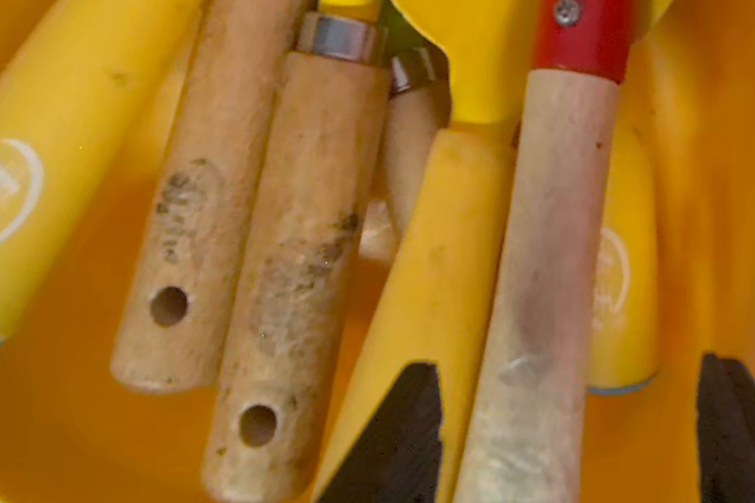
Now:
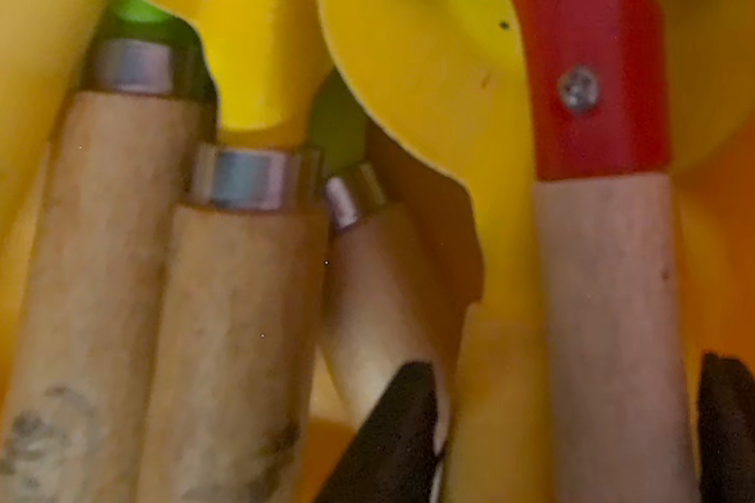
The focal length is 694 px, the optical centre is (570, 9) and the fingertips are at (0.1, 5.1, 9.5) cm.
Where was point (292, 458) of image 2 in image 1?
[353, 238]
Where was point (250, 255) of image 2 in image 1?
[337, 88]
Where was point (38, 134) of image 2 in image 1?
out of view
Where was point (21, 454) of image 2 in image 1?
[173, 200]
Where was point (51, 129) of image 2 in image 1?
out of view
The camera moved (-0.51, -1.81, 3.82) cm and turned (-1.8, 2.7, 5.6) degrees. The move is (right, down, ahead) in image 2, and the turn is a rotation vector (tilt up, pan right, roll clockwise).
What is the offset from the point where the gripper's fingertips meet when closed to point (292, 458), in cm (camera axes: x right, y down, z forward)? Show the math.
In image 1: (353, 238)
Lens distortion: small
Corrected for the turn = (353, 238) rotated by (1.8, -2.7, -5.6) degrees = (342, 239)
Parallax in y = 239 - 458 = -219 px
Pixels from centre = 239 - 9 = 230 px
Depth = (focal length * move down - pixels from centre * move ahead) / parallax = (694 * (-1.81) - 230 * 3.82) / (-219) = (-1256.14 - 878.6) / (-219) = -2134.74 / (-219) = 9.7 cm
Right of the camera ≈ -3.9 cm
Down from the camera ≈ 5.9 cm
Offset = (right, down, depth) - fingertips = (-3.9, 5.9, 9.7) - (0.1, 5.1, 9.5) = (-4.0, 0.8, 0.2) cm
If I closed now, would that point be between the fingertips? maybe
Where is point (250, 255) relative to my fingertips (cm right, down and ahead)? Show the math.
In image 1: (337, 88)
Lens distortion: small
Corrected for the turn = (337, 88) rotated by (1.8, -2.7, -5.6) degrees = (309, 91)
Parallax in y = 91 - 255 = -164 px
Pixels from centre = 91 - 9 = 82 px
Depth = (focal length * move down - pixels from centre * move ahead) / parallax = (694 * (-1.81) - 82 * 3.82) / (-164) = (-1256.14 - 313.24) / (-164) = -1569.38 / (-164) = 9.6 cm
Right of the camera ≈ -4.4 cm
Down from the camera ≈ 3.2 cm
Offset = (right, down, depth) - fingertips = (-4.4, 3.2, 9.6) - (0.1, 5.1, 9.5) = (-4.5, -1.9, 0.1) cm
If I closed now, would that point be between the fingertips? maybe
